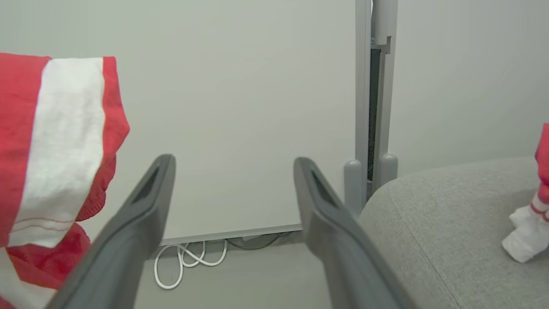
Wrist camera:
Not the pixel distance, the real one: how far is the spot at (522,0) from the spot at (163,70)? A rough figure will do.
70 cm
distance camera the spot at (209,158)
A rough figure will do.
66 cm
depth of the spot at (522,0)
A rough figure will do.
60 cm
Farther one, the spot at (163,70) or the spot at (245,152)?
the spot at (245,152)
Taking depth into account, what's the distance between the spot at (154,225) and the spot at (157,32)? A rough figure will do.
56 cm
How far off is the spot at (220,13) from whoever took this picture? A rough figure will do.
54 cm
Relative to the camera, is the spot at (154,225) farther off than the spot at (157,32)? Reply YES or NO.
NO
